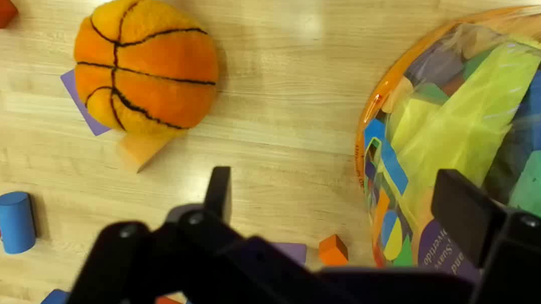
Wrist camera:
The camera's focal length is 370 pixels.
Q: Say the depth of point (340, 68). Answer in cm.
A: 38.5 cm.
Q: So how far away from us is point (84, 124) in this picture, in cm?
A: 45.7 cm.
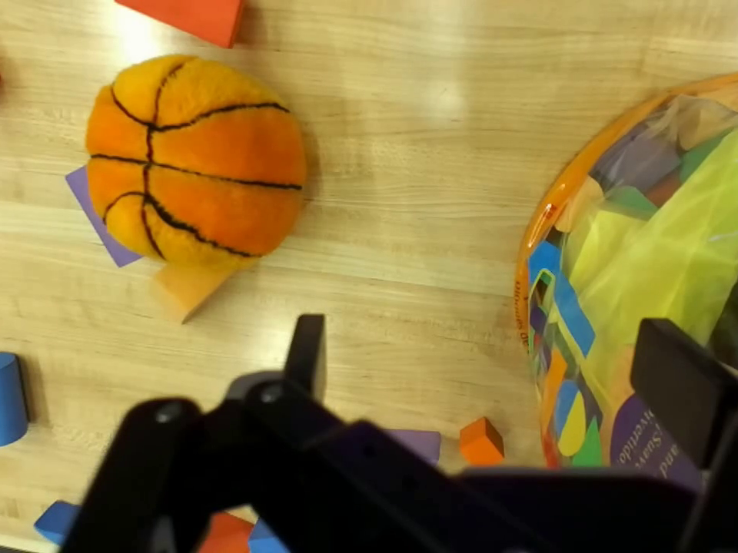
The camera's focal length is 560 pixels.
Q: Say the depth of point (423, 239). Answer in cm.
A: 41.3 cm.
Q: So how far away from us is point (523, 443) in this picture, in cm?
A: 45.6 cm.
